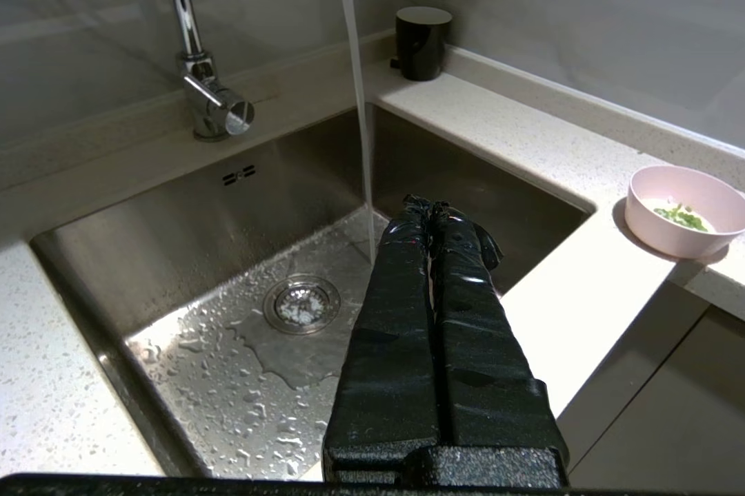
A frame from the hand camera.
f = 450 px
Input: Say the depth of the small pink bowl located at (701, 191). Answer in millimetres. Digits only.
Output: 511
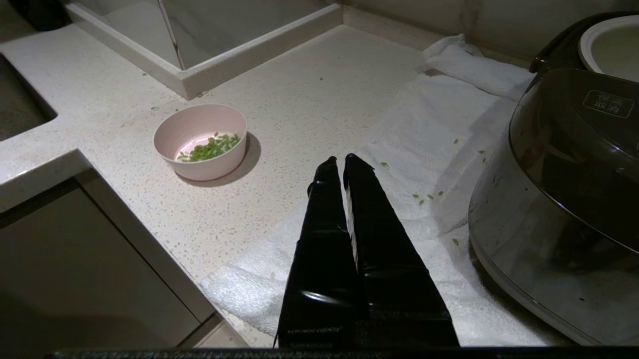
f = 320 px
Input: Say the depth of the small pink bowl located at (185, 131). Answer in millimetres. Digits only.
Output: 456
